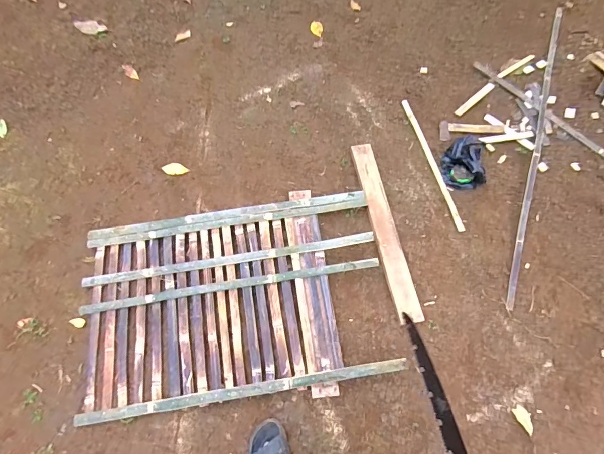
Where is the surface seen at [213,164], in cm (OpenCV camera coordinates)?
(-36.6, -25.7, 154.3)

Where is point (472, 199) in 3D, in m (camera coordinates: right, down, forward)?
(0.697, -0.112, 1.520)

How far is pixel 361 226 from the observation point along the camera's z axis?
1.45m

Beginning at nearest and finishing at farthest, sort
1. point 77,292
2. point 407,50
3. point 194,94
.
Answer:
point 77,292
point 194,94
point 407,50

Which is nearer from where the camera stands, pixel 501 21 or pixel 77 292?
pixel 77 292

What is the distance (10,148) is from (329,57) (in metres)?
1.47

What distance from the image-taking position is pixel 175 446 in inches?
44.77

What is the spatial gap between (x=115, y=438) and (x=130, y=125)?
3.931ft

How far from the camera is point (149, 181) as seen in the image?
59.86 inches

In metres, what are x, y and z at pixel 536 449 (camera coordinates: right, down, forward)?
(0.727, 0.688, 1.151)

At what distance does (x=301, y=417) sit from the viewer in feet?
3.84

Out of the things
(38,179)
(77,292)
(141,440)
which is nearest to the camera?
(141,440)

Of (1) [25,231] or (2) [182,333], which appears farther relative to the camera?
(1) [25,231]

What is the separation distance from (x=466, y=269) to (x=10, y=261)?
1682mm

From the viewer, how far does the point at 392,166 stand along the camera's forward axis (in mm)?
1557

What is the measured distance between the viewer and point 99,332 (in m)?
1.25

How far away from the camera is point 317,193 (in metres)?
1.49

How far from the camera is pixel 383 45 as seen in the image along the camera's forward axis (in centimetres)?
187.1

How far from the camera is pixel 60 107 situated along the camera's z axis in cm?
161.0

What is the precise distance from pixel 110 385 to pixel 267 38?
5.499 feet

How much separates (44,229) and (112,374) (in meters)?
0.62

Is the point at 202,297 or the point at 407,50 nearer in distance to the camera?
the point at 202,297

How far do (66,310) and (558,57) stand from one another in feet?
7.76
